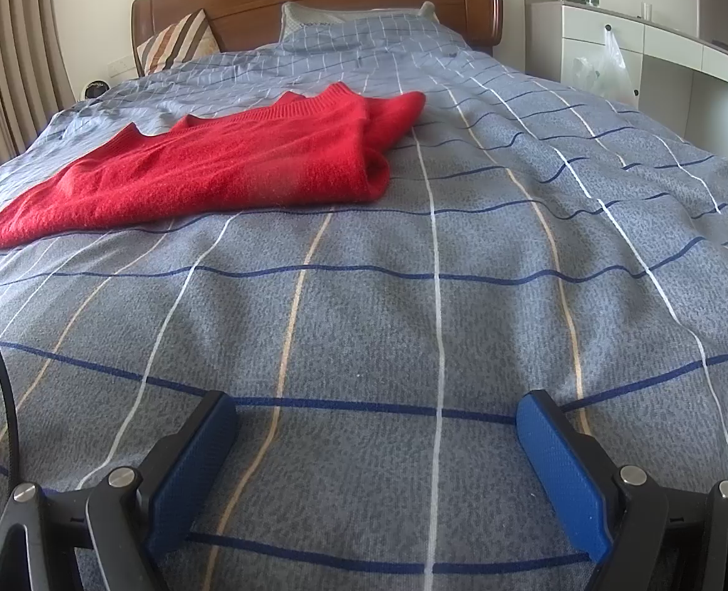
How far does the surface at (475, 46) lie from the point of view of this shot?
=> ~1.422 m
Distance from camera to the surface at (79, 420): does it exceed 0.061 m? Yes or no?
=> Yes
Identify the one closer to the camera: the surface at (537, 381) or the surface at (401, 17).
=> The surface at (537, 381)
